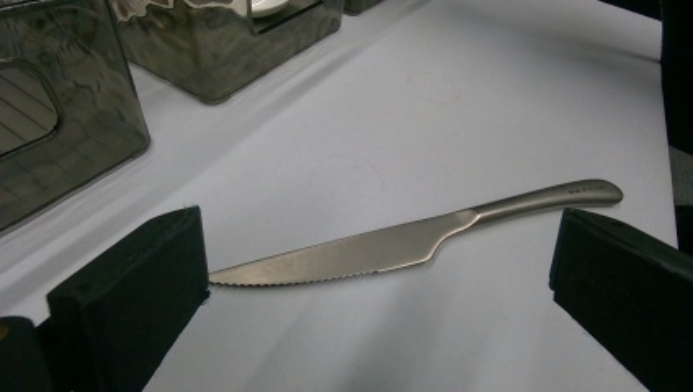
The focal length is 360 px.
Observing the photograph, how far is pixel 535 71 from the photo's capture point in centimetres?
30.6

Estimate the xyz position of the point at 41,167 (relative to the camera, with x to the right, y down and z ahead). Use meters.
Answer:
(-0.122, -0.012, 0.141)

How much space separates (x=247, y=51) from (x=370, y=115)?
0.274 feet

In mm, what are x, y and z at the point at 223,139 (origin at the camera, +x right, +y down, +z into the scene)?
(-68, -31, 195)

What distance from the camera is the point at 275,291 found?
0.146m

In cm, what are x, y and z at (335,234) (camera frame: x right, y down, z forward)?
(-0.5, 1.8, 16.8)

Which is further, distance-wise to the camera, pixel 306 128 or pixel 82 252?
pixel 306 128

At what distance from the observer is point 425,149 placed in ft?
0.711

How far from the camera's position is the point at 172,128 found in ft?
0.638

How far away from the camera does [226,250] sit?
0.504 ft

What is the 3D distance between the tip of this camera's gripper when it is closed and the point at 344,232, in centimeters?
5.7

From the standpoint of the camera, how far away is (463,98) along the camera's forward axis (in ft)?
0.852

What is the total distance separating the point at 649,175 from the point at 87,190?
331 millimetres

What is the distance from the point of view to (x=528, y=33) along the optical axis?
355 mm

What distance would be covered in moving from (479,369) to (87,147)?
18.8 cm

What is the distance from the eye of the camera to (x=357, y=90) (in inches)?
9.61

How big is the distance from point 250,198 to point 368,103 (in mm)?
109

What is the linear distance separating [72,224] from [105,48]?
0.075 meters

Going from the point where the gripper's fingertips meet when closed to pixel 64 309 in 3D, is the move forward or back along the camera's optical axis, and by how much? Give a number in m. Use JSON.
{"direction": "back", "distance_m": 0.062}

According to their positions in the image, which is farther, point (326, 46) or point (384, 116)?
point (326, 46)

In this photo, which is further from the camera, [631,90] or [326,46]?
[631,90]

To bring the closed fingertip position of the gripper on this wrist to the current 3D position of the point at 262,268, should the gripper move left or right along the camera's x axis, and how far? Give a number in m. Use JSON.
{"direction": "left", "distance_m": 0.045}

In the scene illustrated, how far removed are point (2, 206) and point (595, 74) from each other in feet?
1.383

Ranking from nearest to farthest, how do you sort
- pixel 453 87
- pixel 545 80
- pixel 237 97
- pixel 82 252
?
pixel 82 252 < pixel 237 97 < pixel 453 87 < pixel 545 80

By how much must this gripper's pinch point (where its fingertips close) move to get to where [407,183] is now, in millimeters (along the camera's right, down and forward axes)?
(24, -14, 82)

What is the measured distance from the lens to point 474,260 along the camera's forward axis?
171 millimetres

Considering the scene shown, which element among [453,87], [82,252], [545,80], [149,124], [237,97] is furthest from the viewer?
[545,80]
